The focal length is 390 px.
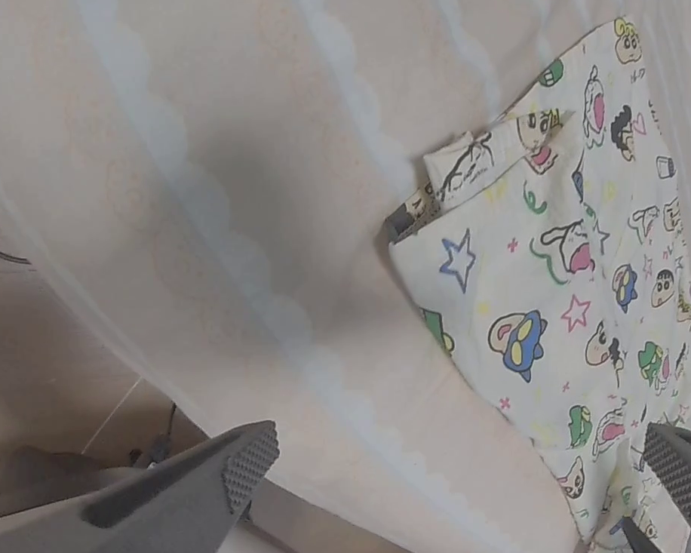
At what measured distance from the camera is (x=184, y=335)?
0.154 metres

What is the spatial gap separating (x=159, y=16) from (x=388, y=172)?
11.1 cm

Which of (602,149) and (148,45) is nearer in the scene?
(148,45)

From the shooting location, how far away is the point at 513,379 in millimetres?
208

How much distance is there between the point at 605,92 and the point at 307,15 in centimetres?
24.8

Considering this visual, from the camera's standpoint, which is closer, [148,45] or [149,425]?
[148,45]

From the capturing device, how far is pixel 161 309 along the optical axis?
148mm

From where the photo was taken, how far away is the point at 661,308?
33.3 centimetres

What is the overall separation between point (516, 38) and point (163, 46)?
0.192 meters

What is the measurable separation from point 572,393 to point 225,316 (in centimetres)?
23.5

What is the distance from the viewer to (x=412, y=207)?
0.176m

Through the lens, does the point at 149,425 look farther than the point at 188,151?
Yes

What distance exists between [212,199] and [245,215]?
0.044ft

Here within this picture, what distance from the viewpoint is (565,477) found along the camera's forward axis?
0.898 feet

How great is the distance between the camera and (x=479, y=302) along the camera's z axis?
0.189 meters

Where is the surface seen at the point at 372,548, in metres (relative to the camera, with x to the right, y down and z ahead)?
(0.027, 0.602, 0.785)

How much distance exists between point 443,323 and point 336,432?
0.074 meters

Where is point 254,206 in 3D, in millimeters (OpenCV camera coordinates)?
(-35, -26, 150)

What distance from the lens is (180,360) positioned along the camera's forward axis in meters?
0.160

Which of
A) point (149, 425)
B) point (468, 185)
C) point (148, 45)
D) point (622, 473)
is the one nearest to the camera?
point (148, 45)

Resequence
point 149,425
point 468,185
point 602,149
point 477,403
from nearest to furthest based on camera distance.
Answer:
point 468,185 < point 477,403 < point 602,149 < point 149,425

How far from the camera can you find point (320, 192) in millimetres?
160

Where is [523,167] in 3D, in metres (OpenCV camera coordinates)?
(0.093, -0.059, 0.189)
